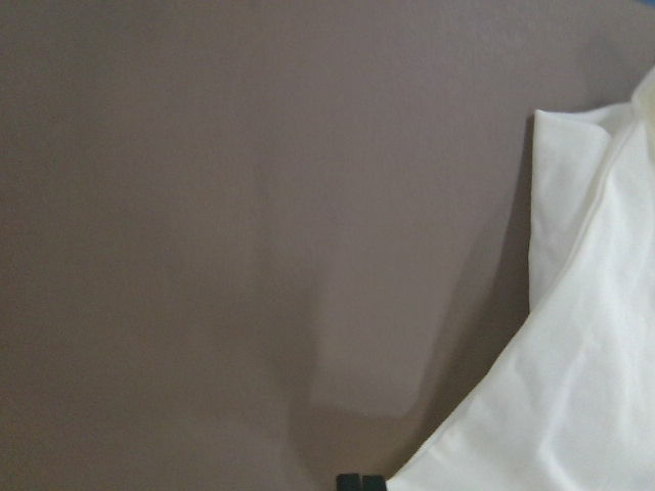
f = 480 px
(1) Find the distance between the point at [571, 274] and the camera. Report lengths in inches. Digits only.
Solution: 8.3
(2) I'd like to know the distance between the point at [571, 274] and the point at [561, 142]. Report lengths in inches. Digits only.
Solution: 2.3
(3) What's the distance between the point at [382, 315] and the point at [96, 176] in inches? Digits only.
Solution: 4.9
